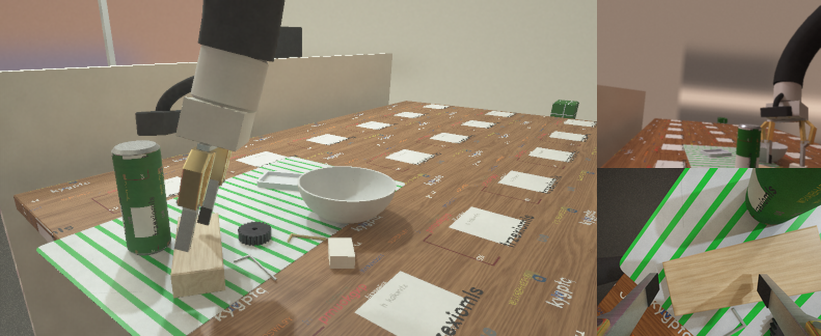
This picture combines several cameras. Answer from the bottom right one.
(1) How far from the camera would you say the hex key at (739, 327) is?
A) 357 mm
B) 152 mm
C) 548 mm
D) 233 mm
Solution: B)
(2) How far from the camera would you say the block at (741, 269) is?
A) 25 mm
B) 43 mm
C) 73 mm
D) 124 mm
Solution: D)
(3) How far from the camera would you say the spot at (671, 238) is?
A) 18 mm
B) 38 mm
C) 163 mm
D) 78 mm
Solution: C)
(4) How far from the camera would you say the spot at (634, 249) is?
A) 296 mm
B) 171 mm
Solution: B)
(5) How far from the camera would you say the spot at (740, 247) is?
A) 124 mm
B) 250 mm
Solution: A)
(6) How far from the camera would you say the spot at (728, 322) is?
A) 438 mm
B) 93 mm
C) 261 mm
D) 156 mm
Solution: D)
